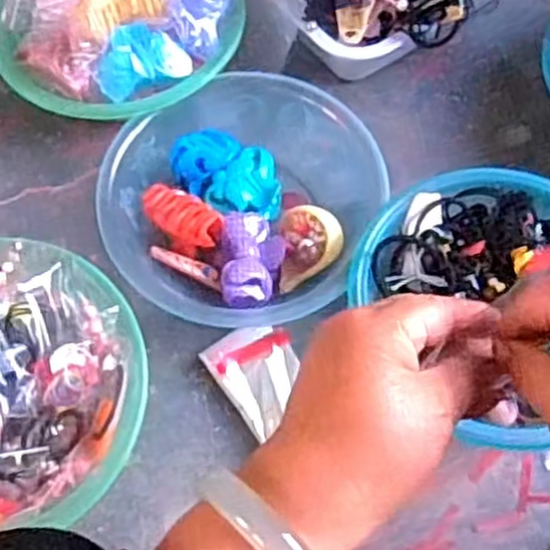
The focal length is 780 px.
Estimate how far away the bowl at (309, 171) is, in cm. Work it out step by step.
Edge pixels: (94, 197), (390, 197)
Actual size: about 26.1 cm
Size in pixels = 390 - 94 = 296 px
Depth = focal length * actual size / size in pixels = 780 * 26.1 / 296 = 68.8 cm
